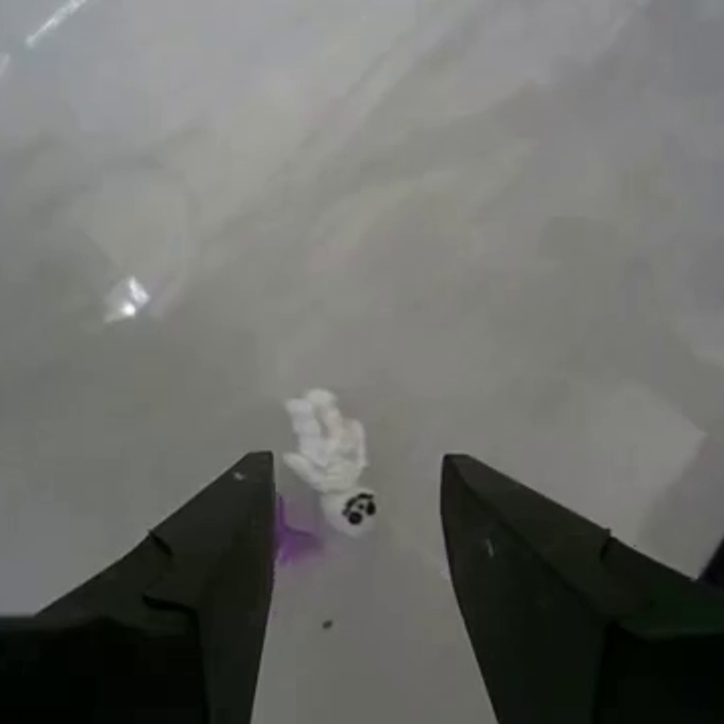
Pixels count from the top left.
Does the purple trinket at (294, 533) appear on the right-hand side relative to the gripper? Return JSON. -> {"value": false}
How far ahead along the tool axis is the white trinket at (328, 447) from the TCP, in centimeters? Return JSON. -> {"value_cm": 5}
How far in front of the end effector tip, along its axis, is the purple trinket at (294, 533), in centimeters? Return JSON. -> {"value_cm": 4}
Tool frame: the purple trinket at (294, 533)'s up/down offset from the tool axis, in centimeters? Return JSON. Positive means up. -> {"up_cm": -4}
